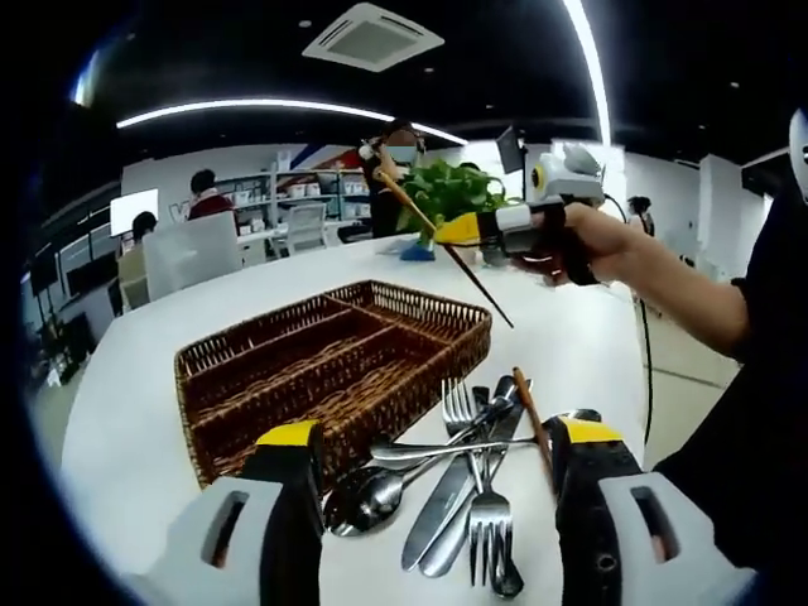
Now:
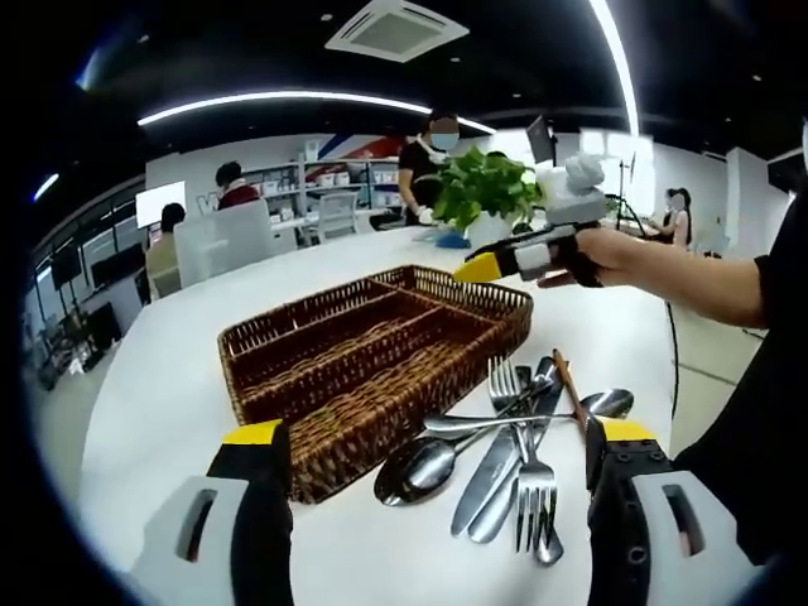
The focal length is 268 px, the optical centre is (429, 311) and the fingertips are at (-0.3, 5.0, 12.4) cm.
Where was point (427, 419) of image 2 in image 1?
[374, 448]
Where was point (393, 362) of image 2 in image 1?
[344, 385]
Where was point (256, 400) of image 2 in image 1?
[205, 426]
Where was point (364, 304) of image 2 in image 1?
[319, 323]
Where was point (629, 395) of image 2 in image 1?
[596, 415]
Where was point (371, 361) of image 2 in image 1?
[321, 384]
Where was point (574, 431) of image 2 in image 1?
[534, 457]
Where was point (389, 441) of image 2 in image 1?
[335, 470]
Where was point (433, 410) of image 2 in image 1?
[382, 438]
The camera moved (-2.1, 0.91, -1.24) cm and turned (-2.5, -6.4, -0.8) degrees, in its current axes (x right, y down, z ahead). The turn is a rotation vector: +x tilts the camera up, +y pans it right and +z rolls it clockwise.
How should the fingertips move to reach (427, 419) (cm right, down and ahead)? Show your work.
Match in image 1: (374, 448)
Lens distortion: too large to triangulate
Depth by eye ≈ 20.3 cm
Right of the camera ≈ -0.2 cm
Down from the camera ≈ 8.8 cm
From the fingertips = (right, down, depth) - fingertips = (-0.2, 8.8, 20.3) - (-0.3, 5.0, 12.4) = (0.1, 3.8, 7.9) cm
Between the fingers? no
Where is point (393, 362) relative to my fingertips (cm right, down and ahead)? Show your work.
Match in image 1: (344, 385)
Lens distortion: too large to triangulate
Depth by eye ≈ 28.4 cm
Right of the camera ≈ -3.9 cm
Down from the camera ≈ 5.6 cm
From the fingertips = (right, down, depth) - fingertips = (-3.9, 5.6, 28.4) - (-0.3, 5.0, 12.4) = (-3.6, 0.6, 16.0) cm
Between the fingers? no
